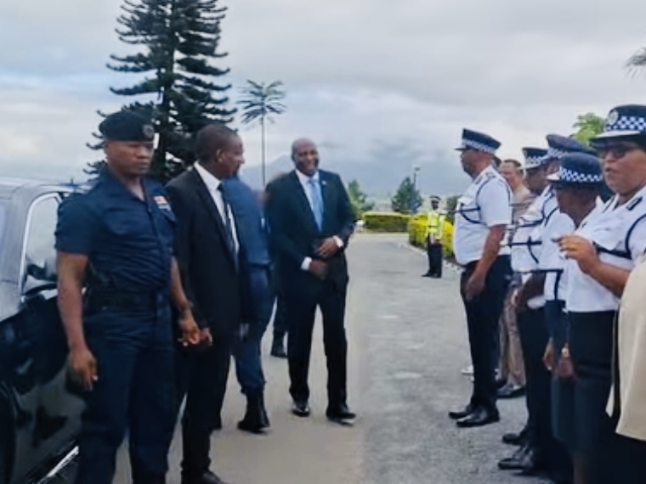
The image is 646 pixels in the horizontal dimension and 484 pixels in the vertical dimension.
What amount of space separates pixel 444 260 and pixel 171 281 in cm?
2009

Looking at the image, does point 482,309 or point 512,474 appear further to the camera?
point 482,309

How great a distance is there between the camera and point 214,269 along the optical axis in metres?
5.39

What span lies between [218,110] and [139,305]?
31666 millimetres

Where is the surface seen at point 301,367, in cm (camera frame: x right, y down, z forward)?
(-16, 91, 717)

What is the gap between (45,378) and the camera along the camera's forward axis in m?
4.51

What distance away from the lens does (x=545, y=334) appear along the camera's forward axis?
5.74 metres

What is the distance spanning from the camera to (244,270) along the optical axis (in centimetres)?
567

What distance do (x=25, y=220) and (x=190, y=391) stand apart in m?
1.31

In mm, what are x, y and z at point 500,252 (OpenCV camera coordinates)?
(1215, 73, 6717)

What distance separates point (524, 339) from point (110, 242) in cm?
273

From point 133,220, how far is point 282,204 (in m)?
2.75

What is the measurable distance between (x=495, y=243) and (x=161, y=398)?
278cm

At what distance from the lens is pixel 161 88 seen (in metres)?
34.1

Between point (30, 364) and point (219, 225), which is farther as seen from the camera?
point (219, 225)

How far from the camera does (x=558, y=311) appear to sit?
4.71 meters

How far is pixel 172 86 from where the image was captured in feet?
112

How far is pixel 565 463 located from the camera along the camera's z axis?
556 cm

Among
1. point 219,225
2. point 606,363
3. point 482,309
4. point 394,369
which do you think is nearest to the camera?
point 606,363

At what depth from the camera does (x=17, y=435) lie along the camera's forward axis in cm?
423

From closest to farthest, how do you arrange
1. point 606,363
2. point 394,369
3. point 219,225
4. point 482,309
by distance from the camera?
1. point 606,363
2. point 219,225
3. point 482,309
4. point 394,369

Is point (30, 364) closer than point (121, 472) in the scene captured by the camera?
Yes

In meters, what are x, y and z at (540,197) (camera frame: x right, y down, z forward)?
(1.40, -0.29, 6.33)
